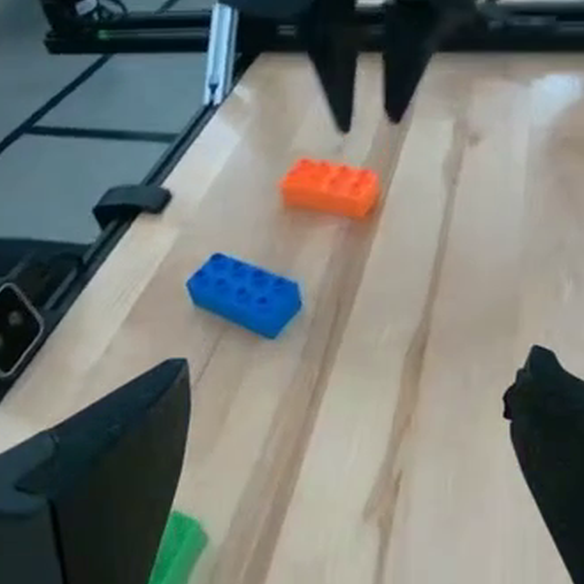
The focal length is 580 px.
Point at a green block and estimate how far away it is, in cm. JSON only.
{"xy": [186, 538], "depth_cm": 23.9}
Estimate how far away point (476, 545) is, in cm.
23.4
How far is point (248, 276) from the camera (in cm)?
33.8
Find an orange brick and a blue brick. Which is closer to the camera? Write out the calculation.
Orange brick: pixel (328, 188), depth: about 39.0 cm
Blue brick: pixel (241, 291), depth: about 33.1 cm
Comparison: 33.1 < 39.0
Answer: blue brick
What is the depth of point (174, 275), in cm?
37.8
